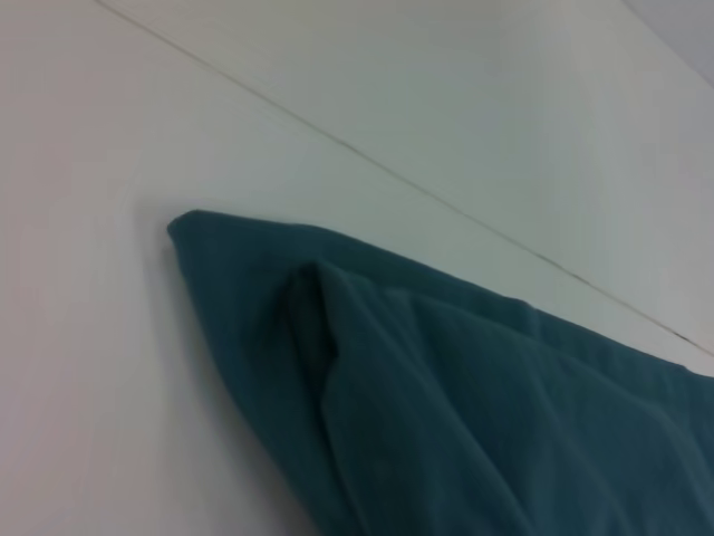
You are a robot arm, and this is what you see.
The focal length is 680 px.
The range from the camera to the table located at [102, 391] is 189 mm.
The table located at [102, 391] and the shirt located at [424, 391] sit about 112 mm from each other.
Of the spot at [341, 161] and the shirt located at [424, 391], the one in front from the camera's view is the shirt located at [424, 391].
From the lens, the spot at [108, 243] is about 215 mm away.
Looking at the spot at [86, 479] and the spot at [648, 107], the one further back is the spot at [648, 107].
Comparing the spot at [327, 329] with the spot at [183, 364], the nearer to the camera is the spot at [183, 364].
